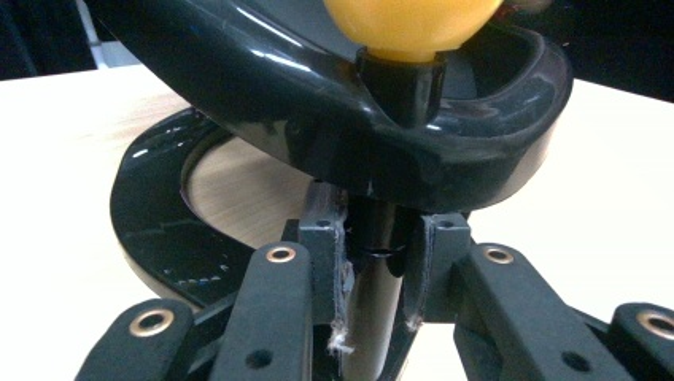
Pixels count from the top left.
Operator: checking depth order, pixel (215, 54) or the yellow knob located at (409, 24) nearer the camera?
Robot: The yellow knob located at (409, 24)
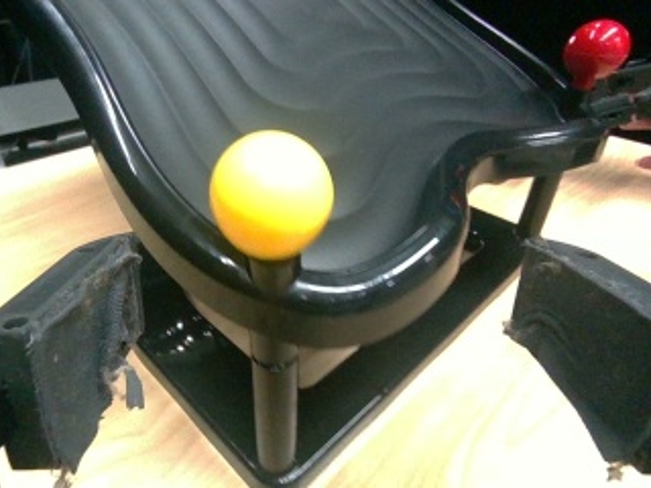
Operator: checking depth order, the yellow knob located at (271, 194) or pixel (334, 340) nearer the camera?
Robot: The yellow knob located at (271, 194)
